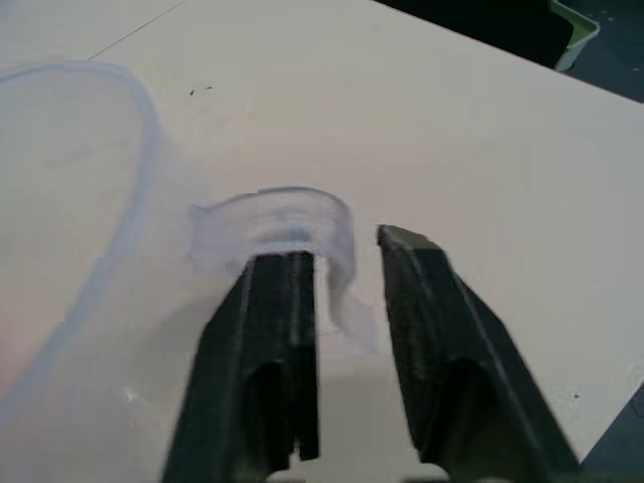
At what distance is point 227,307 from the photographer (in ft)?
0.219

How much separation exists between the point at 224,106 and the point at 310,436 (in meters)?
0.228

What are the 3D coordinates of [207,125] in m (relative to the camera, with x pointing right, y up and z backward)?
(-0.069, 0.069, -0.239)

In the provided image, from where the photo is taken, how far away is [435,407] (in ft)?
0.208

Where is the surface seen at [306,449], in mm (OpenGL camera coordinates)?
(-3, -38, -70)

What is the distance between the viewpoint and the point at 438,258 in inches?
2.92

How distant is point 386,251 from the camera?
0.274 feet

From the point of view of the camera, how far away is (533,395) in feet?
0.190

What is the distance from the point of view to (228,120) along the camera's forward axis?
0.798 ft

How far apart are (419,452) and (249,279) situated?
0.043 m

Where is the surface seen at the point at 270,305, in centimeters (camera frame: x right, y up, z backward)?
(-0.8, -1.1, -6.5)

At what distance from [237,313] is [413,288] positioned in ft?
0.099

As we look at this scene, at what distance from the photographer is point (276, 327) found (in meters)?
0.061

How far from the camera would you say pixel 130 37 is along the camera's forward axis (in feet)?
1.037

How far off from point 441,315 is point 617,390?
13.2 cm

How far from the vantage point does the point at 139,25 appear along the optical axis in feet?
1.054
